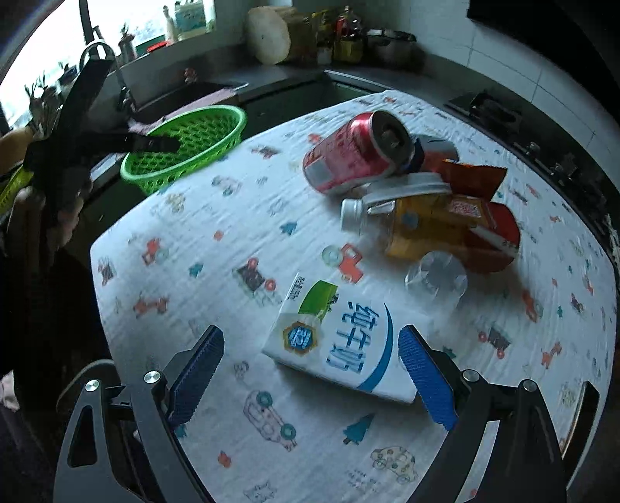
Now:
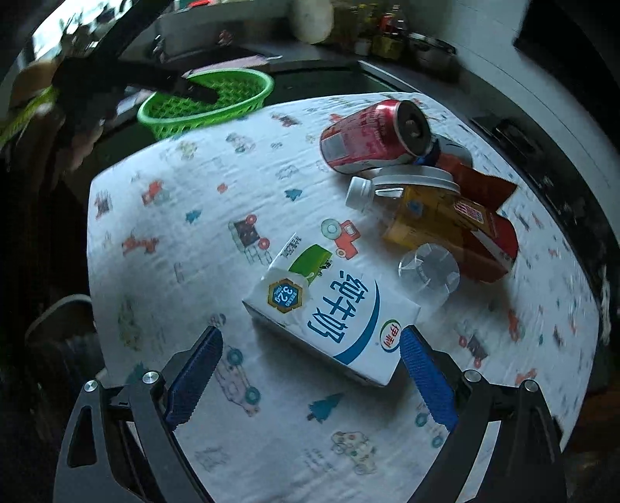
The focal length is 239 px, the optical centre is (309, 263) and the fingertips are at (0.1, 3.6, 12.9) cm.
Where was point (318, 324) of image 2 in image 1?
[337, 360]
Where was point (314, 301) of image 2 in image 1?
[328, 337]
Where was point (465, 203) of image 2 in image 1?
[459, 201]
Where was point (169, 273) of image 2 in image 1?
[185, 330]
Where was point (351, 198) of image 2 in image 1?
[345, 222]
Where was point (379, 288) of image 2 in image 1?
[390, 310]
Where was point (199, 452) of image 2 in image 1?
[248, 491]
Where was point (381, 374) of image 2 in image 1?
[405, 394]
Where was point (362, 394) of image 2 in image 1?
[392, 410]
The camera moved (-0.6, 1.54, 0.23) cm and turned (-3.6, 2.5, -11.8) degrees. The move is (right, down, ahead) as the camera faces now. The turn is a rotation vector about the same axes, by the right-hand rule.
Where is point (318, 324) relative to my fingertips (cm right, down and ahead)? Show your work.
Match in image 1: (337, 360)
Lens distortion: too large to triangulate
Depth ≈ 14.2 cm
Right of the camera = (x - centre x) × depth / focal length = (318 - 309) × 14.2 / 239 = 0.5 cm
Down from the camera = (y - centre y) × depth / focal length = (324 - 263) × 14.2 / 239 = 3.6 cm
From the fingertips = (right, down, depth) - fingertips = (0.5, 3.6, 14.2) - (0.1, 3.6, 12.9) = (0.4, 0.0, 1.3) cm
Would the fingertips close on that exact spot? maybe
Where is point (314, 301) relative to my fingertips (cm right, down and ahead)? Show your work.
Match in image 1: (328, 337)
Lens distortion: too large to triangulate
Depth ≈ 14.8 cm
Right of the camera = (x - centre x) × depth / focal length = (314 - 309) × 14.8 / 239 = 0.3 cm
Down from the camera = (y - centre y) × depth / focal length = (301 - 263) × 14.8 / 239 = 2.4 cm
From the fingertips = (right, down, depth) - fingertips = (0.3, 2.4, 14.8) - (0.1, 3.6, 12.9) = (0.2, -1.2, 1.9) cm
Would the fingertips close on that exact spot? no
